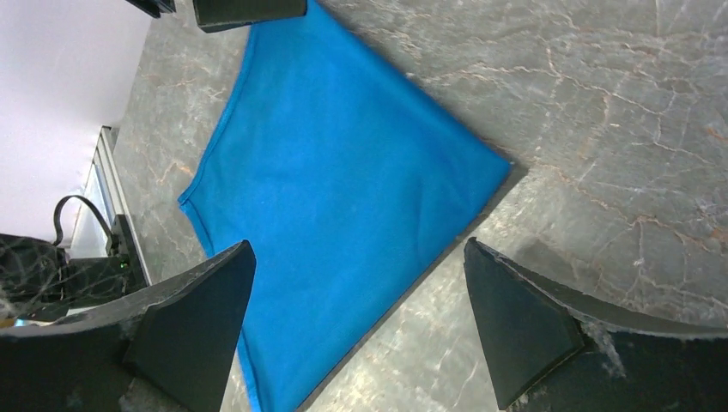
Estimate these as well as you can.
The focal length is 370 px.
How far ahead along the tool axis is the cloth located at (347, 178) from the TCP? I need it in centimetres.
About 8.0 centimetres.
